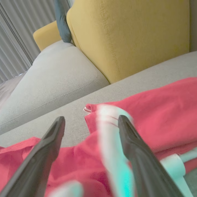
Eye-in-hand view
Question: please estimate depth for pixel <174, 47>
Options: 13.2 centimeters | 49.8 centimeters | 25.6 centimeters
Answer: 49.8 centimeters

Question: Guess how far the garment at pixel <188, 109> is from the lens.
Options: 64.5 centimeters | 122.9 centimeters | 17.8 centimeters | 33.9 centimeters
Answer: 17.8 centimeters

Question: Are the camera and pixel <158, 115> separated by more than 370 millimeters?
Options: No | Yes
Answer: No

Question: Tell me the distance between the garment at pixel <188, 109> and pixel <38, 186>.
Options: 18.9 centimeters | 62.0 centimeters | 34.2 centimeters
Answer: 18.9 centimeters

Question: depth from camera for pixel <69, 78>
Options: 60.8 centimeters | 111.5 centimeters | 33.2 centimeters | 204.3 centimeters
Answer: 60.8 centimeters

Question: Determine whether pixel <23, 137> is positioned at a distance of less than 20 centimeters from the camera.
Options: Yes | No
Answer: No

